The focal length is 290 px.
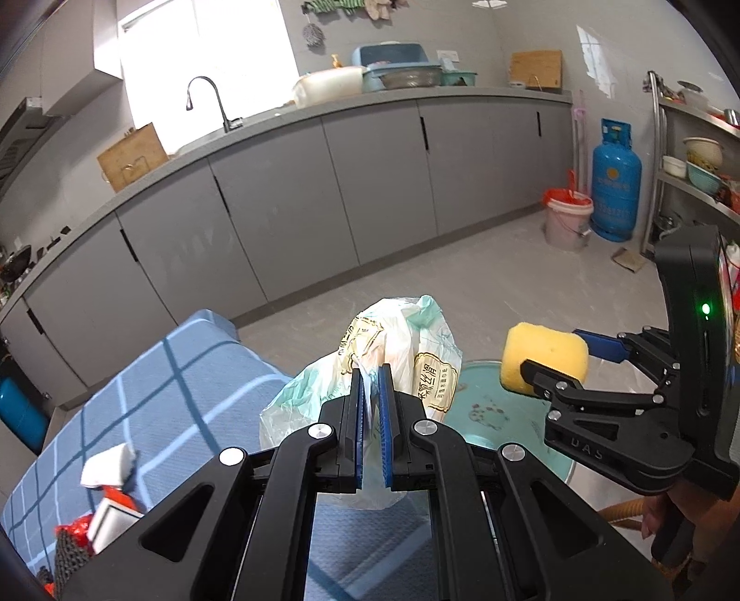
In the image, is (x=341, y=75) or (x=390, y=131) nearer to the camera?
(x=341, y=75)

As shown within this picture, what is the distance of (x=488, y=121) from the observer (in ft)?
3.463

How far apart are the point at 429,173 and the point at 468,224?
365mm

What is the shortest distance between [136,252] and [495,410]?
1.214 meters

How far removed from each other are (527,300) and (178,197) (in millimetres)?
1330

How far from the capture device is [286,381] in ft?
0.903

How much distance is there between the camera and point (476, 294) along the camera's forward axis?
1.043m

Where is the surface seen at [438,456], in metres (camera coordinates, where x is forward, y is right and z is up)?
(0.066, 0.019, -0.040)

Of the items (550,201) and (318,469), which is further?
(550,201)

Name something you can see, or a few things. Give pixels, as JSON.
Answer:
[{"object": "yellow sponge", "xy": [541, 361]}, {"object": "crumpled plastic bag", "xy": [393, 355]}]

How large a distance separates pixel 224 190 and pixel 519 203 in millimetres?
1472

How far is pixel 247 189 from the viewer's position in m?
0.893

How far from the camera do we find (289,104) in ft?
3.926

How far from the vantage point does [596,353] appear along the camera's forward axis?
16.3 centimetres

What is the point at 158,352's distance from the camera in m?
0.338

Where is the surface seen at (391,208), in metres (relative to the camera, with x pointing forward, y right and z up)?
(1.141, 0.101, 0.397)

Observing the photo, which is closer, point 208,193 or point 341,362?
point 341,362

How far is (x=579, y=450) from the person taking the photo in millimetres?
93
